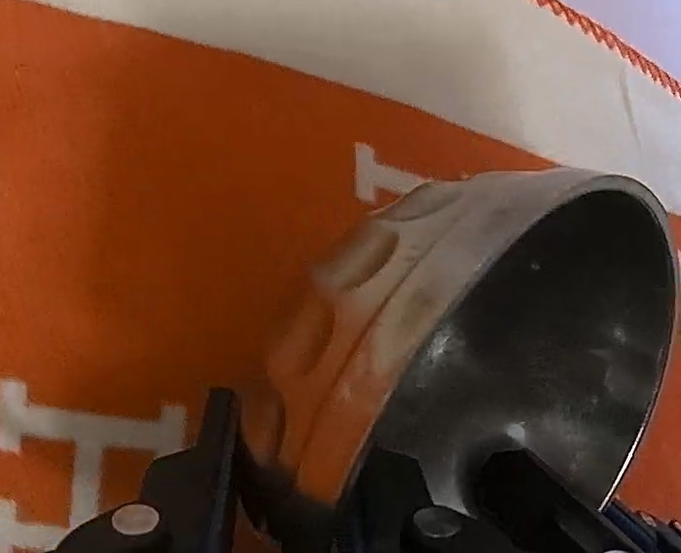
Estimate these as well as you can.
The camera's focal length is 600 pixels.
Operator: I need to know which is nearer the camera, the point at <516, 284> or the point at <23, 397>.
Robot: point at <23, 397>
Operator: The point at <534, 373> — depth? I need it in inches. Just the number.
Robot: 6.1
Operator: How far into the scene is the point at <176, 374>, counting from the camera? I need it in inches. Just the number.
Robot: 5.5
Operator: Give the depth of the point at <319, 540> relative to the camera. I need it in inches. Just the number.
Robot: 3.4
